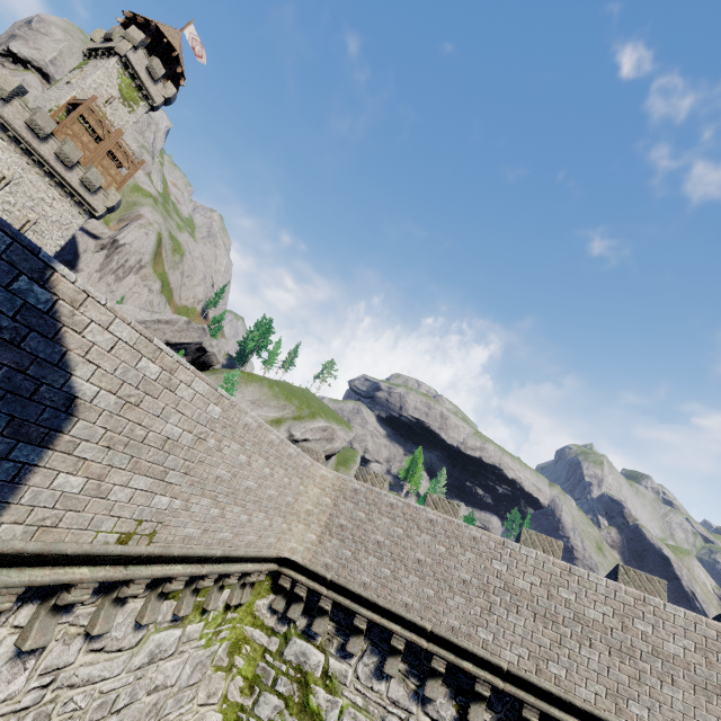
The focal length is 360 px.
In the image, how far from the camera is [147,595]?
6238mm

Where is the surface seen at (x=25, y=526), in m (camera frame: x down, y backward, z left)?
(1.71, -3.72, 3.46)

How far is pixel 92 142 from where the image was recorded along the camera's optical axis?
34281 mm

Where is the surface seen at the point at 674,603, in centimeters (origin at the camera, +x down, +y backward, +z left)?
(5055, -7506, -6533)

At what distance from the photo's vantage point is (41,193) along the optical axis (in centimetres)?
3138

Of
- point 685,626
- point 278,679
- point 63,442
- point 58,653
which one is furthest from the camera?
point 278,679

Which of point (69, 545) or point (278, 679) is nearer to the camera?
point (69, 545)

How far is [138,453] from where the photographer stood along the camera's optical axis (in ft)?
15.6

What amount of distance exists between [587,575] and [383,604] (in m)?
4.91

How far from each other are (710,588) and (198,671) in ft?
360

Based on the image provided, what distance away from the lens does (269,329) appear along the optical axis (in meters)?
67.1

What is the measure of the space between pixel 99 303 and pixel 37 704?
5583mm

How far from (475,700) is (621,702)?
2.92m

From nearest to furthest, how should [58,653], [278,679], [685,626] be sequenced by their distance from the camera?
[58,653]
[685,626]
[278,679]

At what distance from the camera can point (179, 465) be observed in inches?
217

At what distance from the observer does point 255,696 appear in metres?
9.03

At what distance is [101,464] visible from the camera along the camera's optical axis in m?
4.33

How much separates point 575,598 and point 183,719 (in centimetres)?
940

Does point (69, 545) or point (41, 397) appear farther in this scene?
point (69, 545)

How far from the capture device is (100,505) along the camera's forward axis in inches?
175

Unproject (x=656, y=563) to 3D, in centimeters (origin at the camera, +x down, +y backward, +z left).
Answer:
(4488, -7956, -6527)

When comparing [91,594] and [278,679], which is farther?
[278,679]

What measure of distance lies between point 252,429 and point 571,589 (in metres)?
8.23
